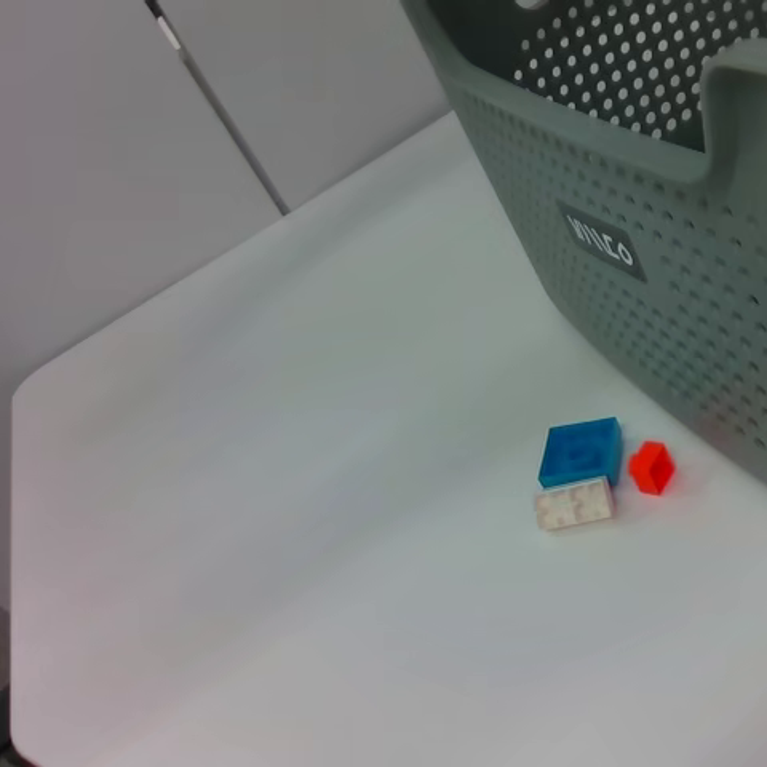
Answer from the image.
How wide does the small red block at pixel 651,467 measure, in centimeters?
1.7cm
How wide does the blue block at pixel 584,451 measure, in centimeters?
3.4cm
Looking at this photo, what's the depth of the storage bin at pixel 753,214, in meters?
0.244m
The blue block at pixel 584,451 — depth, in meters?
0.412m
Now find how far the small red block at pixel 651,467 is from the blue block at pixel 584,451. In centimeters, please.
3.8cm
